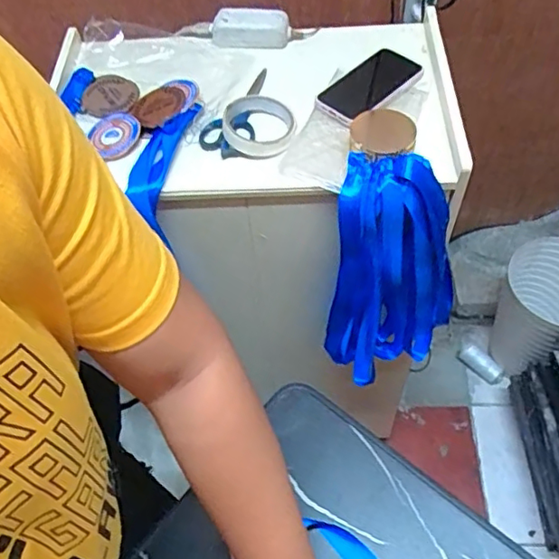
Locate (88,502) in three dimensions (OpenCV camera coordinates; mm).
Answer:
(-116, 135, 351)

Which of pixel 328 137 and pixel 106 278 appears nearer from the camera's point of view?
pixel 106 278

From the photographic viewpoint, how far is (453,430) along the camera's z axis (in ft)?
4.531

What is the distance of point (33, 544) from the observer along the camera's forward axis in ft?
1.116

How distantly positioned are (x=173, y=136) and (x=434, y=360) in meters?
0.990

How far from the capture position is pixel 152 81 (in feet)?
2.545

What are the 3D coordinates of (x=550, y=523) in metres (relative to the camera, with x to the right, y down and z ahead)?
(0.520, 0.468, 1.113)

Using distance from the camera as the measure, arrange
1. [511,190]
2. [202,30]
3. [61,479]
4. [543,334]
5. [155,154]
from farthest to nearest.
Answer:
[511,190], [543,334], [202,30], [155,154], [61,479]

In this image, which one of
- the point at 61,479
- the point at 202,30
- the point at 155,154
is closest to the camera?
the point at 61,479

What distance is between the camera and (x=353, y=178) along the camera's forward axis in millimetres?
655

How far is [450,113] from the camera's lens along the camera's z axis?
26.14 inches

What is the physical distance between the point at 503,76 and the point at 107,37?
79.5cm

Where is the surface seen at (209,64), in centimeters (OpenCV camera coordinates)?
(-9.6, -29.4, 79.4)

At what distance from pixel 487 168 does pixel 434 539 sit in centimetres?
102.0

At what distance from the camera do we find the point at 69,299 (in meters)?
0.315

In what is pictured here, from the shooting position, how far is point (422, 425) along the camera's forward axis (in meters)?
1.386

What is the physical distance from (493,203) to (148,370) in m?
1.265

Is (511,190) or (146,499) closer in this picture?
(146,499)

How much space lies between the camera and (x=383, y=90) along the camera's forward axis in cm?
80.7

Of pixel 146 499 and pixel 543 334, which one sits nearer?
pixel 146 499

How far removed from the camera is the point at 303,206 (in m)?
0.709

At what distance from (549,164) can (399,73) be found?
2.363 ft

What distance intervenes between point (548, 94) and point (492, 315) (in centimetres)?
53.2
